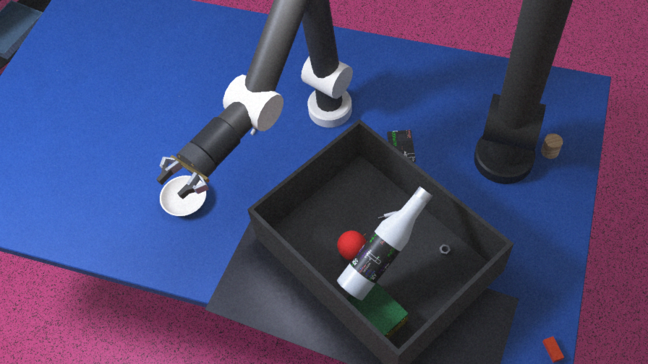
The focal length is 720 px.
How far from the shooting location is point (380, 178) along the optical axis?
5.042 ft

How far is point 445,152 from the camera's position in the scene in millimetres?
1567

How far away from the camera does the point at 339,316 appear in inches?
53.60

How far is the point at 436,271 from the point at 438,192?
0.158 m

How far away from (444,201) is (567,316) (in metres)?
0.315

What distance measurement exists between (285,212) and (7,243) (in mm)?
588

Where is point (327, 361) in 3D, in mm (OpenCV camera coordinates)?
(9, 517, 2078)

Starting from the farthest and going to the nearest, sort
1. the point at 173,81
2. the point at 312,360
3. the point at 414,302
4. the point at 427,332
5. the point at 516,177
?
the point at 312,360 > the point at 173,81 > the point at 516,177 > the point at 414,302 > the point at 427,332

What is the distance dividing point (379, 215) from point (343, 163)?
0.139m

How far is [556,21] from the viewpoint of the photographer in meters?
1.112

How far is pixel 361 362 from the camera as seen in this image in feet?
4.376

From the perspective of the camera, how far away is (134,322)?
7.141 feet

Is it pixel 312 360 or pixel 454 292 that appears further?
pixel 312 360

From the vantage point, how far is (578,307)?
1.366m

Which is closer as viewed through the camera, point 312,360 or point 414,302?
point 414,302

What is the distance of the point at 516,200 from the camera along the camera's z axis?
149.4 centimetres

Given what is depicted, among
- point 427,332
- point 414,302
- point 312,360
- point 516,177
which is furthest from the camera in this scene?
point 312,360

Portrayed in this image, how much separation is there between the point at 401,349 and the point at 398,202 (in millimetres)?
371

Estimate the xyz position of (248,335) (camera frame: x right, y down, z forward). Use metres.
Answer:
(-0.223, 0.454, 2.133)

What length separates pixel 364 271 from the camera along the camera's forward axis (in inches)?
51.38

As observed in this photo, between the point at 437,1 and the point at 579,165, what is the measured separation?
4.698 feet

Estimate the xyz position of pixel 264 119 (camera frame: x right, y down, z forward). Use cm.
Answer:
(-10.7, -11.3, 129.9)
